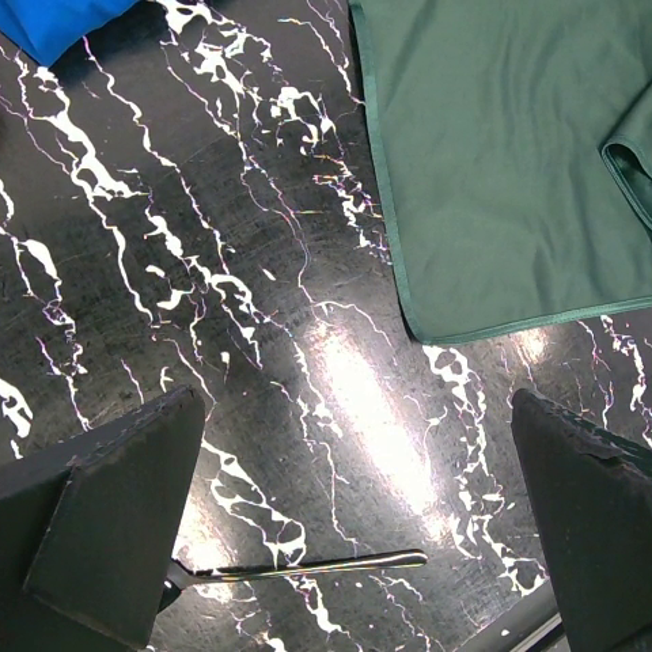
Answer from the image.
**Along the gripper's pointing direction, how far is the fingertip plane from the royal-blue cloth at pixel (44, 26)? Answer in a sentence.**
The forward offset of the royal-blue cloth at pixel (44, 26) from the gripper's fingertips along the tool axis is 9.1 in.

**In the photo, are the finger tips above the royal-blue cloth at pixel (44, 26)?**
No.

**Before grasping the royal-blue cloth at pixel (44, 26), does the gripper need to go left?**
Yes.

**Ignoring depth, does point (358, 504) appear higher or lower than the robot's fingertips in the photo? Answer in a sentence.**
Point (358, 504) is lower in the photo.

